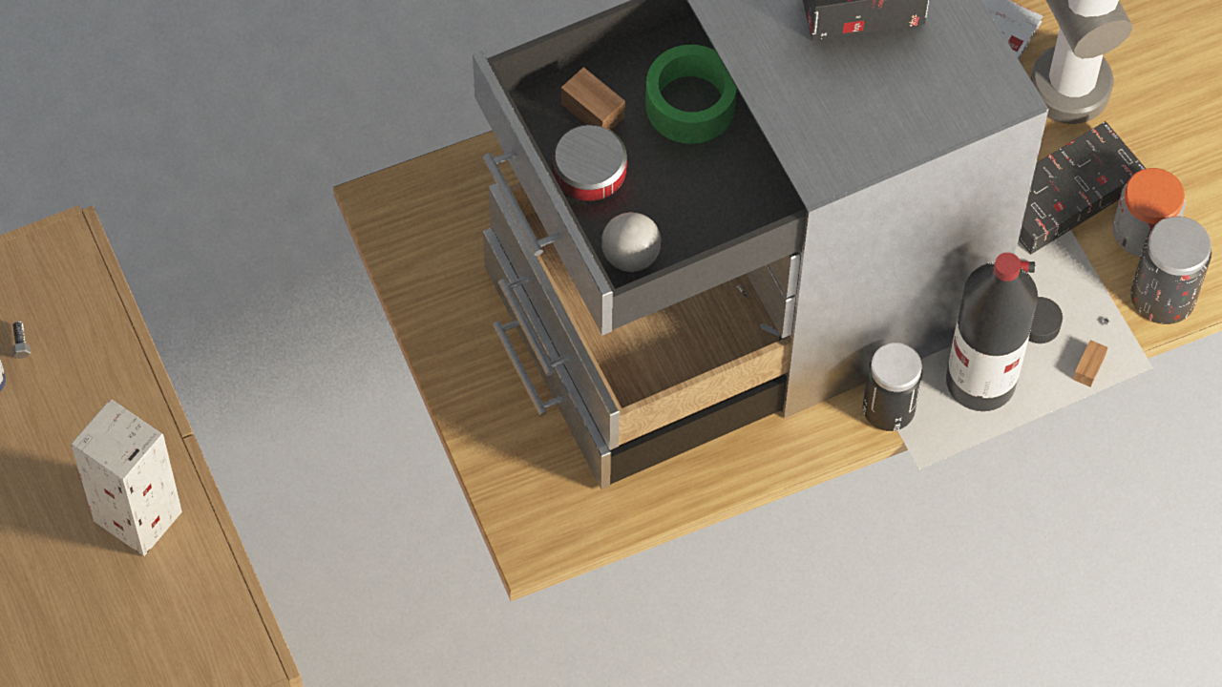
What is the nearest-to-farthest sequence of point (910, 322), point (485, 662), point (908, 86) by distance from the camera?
point (908, 86) → point (910, 322) → point (485, 662)

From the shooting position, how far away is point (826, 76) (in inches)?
160.39

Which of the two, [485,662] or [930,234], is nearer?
[930,234]

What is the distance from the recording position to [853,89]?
13.343ft

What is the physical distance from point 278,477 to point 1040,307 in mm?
1332

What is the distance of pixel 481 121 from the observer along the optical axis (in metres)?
5.61

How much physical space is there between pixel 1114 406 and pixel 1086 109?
0.87 meters

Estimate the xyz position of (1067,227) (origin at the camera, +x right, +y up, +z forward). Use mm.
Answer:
(578, 147, 4581)

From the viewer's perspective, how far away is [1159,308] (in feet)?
14.75

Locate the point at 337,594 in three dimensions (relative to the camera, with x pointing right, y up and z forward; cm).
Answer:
(-39.7, -36.5, 525.1)

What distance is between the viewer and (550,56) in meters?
4.16

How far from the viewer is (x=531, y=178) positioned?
13.329ft

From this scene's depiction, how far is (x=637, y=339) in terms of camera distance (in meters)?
4.39

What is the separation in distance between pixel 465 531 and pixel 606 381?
41.76 inches

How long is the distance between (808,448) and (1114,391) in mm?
1080

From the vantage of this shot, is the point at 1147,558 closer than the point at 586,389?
No

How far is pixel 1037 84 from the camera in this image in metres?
4.65
